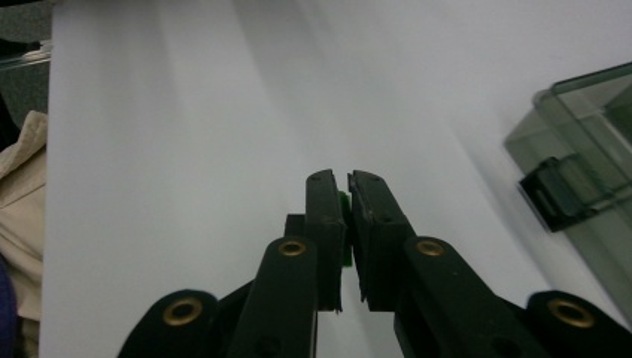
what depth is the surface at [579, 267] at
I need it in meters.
The depth is 0.140 m.
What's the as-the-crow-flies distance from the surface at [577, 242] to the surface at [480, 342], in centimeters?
They're about 13.0 cm apart.
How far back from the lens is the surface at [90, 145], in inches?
The camera is 6.6 in from the surface at [90, 145].
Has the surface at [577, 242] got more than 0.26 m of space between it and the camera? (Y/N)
N
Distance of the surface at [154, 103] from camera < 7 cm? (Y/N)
N
